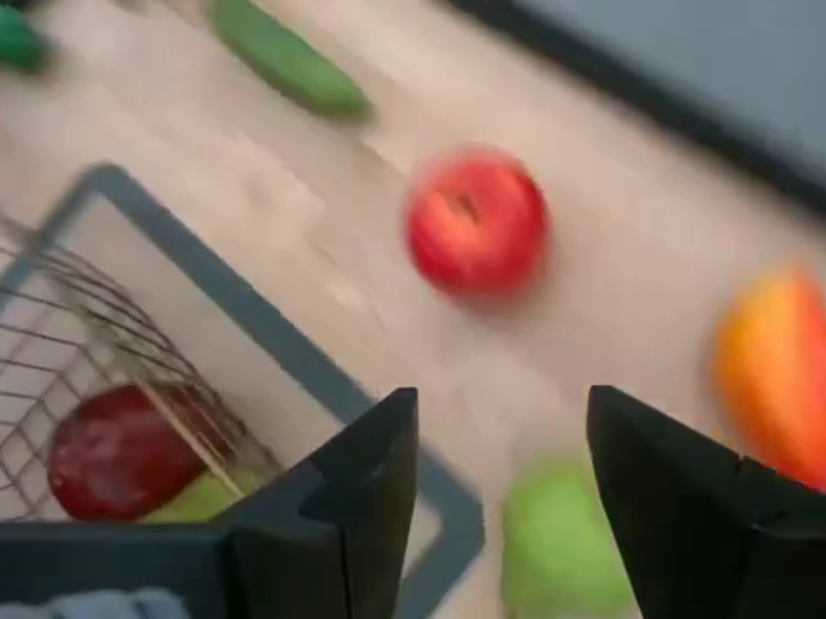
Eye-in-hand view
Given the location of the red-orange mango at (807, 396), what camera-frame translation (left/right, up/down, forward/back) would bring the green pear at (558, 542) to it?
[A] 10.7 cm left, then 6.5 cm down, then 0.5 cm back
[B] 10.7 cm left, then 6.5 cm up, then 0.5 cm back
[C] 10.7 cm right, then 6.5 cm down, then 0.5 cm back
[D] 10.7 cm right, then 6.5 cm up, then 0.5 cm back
D
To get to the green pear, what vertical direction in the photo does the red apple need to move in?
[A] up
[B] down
B
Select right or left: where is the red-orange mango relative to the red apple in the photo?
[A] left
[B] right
B
